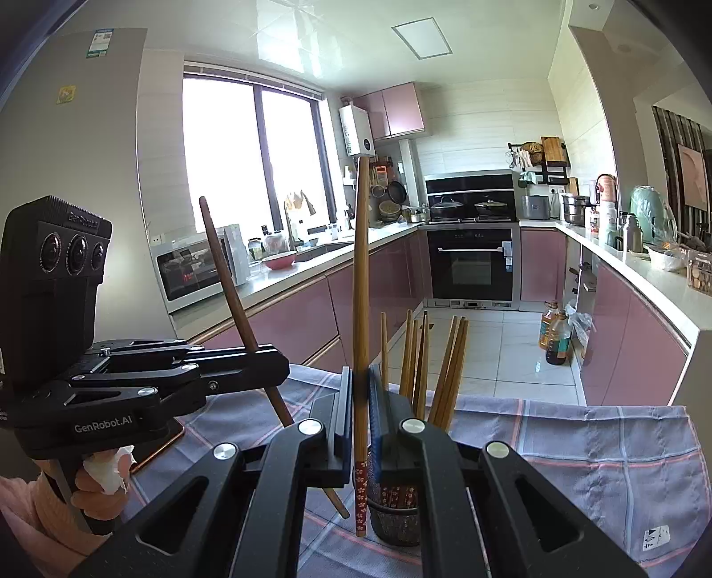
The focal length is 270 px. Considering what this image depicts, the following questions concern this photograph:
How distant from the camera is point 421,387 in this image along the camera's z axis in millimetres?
224

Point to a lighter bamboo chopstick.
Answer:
(361,311)

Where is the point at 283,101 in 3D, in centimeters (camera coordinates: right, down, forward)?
(-60.0, -168.2, 169.8)

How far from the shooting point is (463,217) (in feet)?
7.205

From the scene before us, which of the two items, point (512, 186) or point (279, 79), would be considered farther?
point (512, 186)

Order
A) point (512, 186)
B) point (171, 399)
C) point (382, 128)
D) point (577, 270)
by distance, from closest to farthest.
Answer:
point (171, 399) < point (577, 270) < point (512, 186) < point (382, 128)

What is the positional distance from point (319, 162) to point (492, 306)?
198.9 cm

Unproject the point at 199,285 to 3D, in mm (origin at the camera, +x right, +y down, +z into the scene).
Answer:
(-565, -80, 859)

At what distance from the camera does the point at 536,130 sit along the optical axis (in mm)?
1772

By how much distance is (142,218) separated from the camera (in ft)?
1.492

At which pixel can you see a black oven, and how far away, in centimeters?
[472,262], 214.4 centimeters

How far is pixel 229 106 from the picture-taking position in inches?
50.47

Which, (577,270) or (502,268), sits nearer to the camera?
(577,270)

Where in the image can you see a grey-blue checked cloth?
(601,449)

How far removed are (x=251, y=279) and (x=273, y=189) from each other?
960mm

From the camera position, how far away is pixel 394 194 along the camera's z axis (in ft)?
8.614

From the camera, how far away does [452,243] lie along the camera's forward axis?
2.165 m

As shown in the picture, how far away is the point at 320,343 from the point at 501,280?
167.1 centimetres

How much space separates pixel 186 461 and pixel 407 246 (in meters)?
2.109

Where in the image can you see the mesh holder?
(396, 516)

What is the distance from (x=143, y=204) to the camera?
2.894 ft
